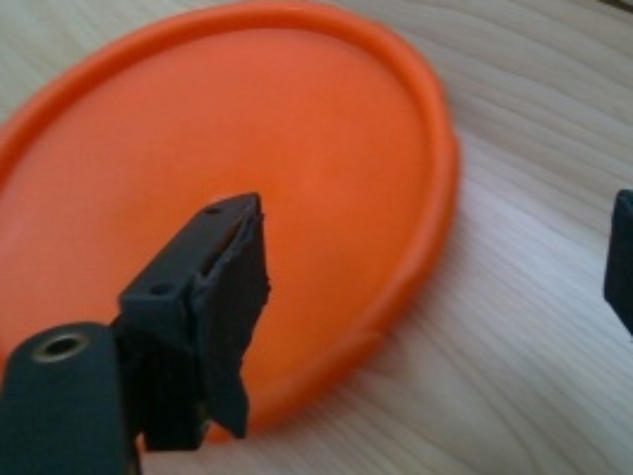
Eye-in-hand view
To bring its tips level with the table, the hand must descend 3.5cm.
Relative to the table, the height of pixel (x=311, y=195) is 0.0cm.
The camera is 13.4cm above the table.
